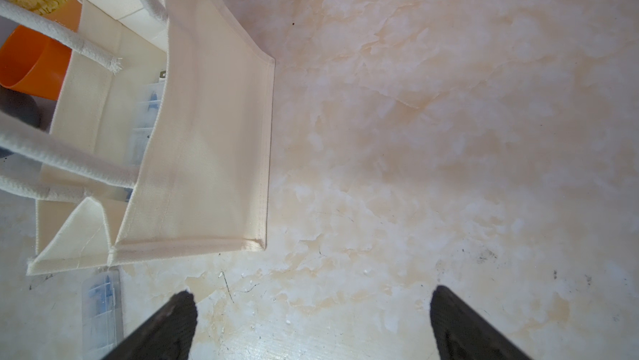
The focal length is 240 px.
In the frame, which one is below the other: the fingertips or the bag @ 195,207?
the fingertips
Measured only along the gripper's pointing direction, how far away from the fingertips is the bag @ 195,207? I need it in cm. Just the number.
10.7
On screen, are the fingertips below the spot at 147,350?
no
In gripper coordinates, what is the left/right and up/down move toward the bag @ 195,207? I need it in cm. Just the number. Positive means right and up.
-10.2, -3.3
